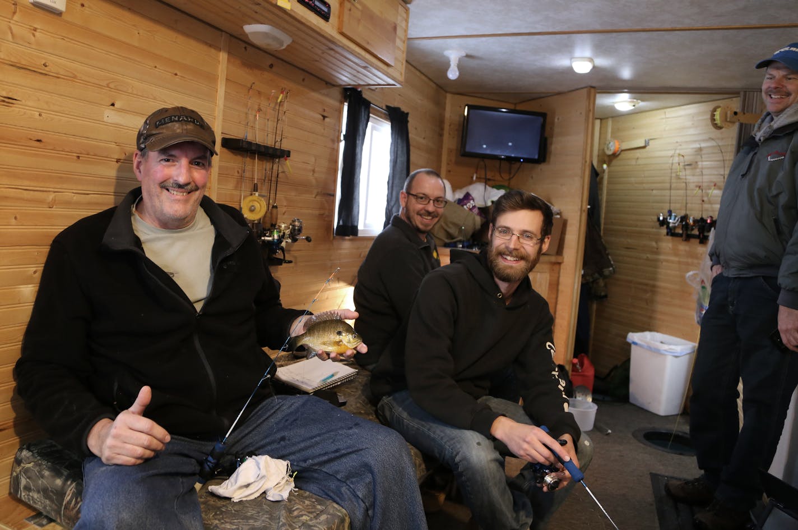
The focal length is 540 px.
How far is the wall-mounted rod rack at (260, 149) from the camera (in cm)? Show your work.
Edges: (220, 141), (290, 155)
Physical size ≈ 34.5 cm
Apparent size = √((290 − 220)² + (155 − 141)²) = 71 px
Depth = focal length × physical size ÷ apparent size = 540 × 34.5 ÷ 71 = 262.4 cm
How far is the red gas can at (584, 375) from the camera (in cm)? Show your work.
Edges: (582, 354), (582, 386)
Physical size ≈ 26.3 cm
Apparent size = 386 − 354 = 32 px
Depth = focal length × physical size ÷ apparent size = 540 × 26.3 ÷ 32 = 443.8 cm
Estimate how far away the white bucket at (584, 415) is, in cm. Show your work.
Edges: (583, 399), (583, 431)
Physical size ≈ 21.6 cm
Apparent size = 431 − 399 = 32 px
Depth = focal length × physical size ÷ apparent size = 540 × 21.6 ÷ 32 = 364.5 cm
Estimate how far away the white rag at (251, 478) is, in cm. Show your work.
Edges: (208, 487), (294, 486)
Physical size ≈ 23.7 cm
Apparent size = √((294 − 208)² + (487 − 486)²) = 86 px
Depth = focal length × physical size ÷ apparent size = 540 × 23.7 ÷ 86 = 148.8 cm
